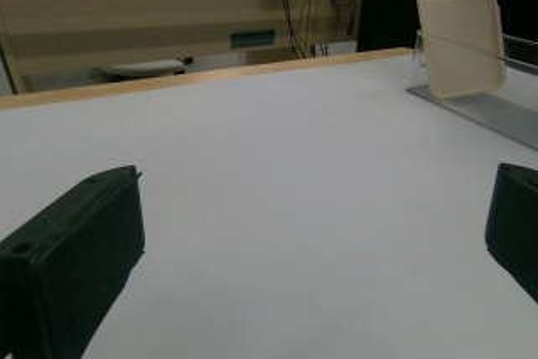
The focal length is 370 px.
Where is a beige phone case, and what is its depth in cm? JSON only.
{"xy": [459, 17], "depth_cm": 43.5}
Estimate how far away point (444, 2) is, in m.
0.435
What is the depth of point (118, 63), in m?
1.374
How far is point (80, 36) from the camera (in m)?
1.265
